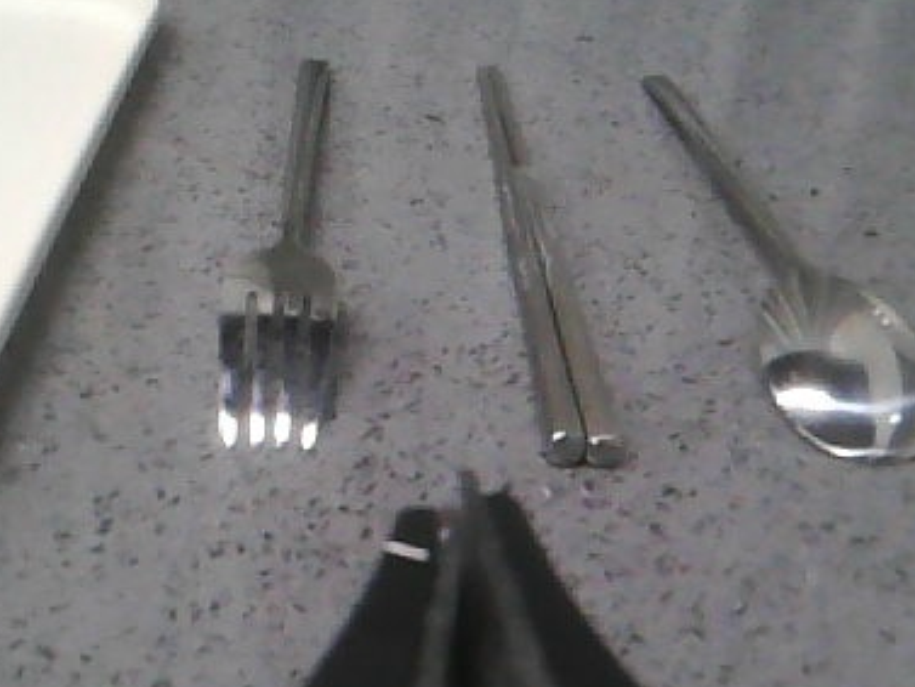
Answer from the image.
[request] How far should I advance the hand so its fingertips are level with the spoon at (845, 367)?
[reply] 5.3 inches
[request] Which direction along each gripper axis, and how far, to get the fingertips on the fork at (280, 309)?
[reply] left by 1.5 inches, down by 0.9 inches and forward by 5.0 inches
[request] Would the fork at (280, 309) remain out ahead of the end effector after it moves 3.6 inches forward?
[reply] yes
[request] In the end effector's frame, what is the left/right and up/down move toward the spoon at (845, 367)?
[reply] right by 3.3 inches and down by 1.5 inches
